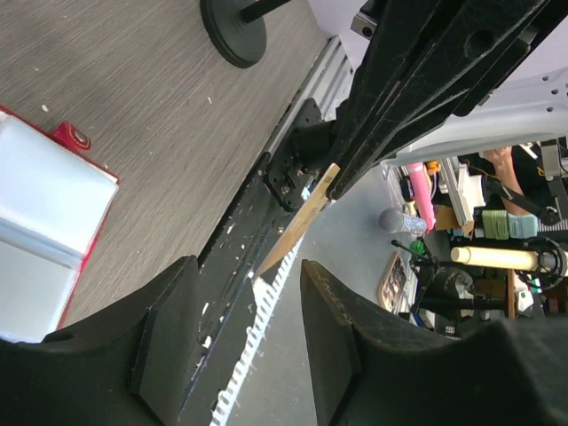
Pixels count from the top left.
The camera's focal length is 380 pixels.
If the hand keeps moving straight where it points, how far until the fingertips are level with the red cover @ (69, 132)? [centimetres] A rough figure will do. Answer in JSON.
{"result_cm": 12}
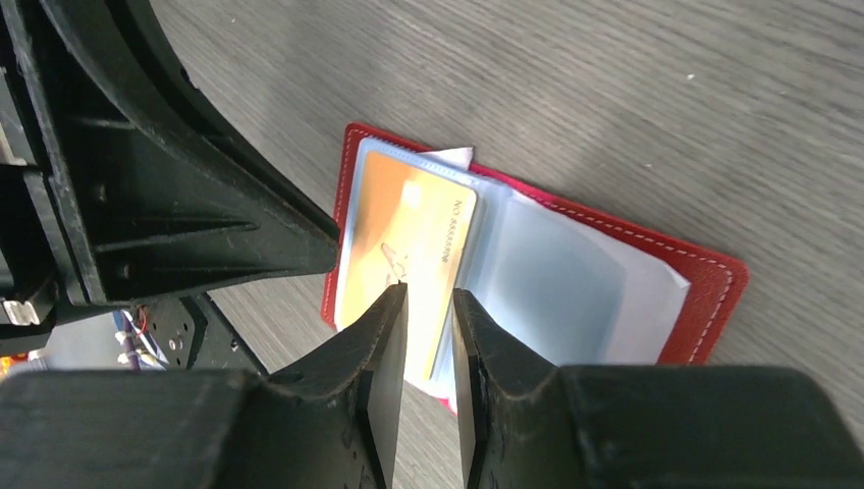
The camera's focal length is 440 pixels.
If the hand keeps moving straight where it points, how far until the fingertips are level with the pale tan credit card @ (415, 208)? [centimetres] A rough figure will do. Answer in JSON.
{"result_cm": 4}
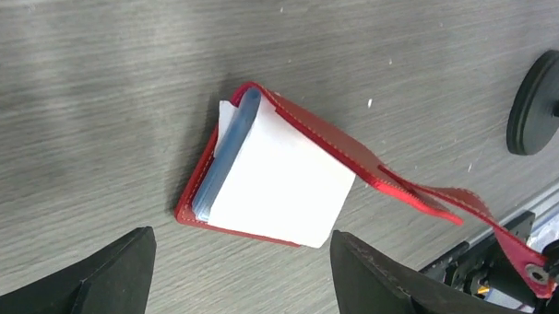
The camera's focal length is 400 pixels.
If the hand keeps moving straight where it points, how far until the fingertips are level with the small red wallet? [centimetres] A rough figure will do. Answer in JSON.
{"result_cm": 4}
